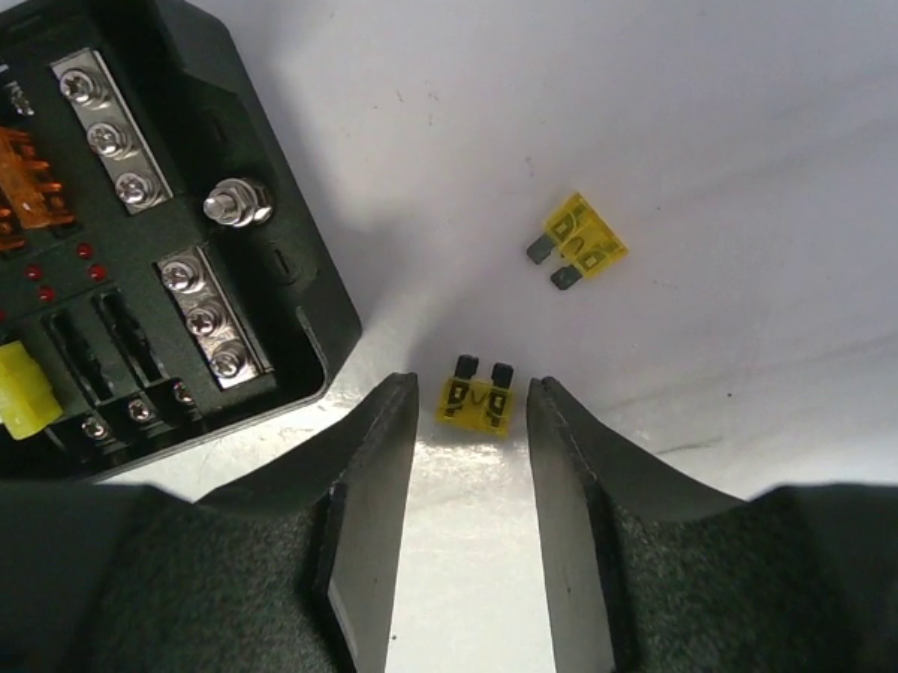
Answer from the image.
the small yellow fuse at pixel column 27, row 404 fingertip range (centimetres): 9.4
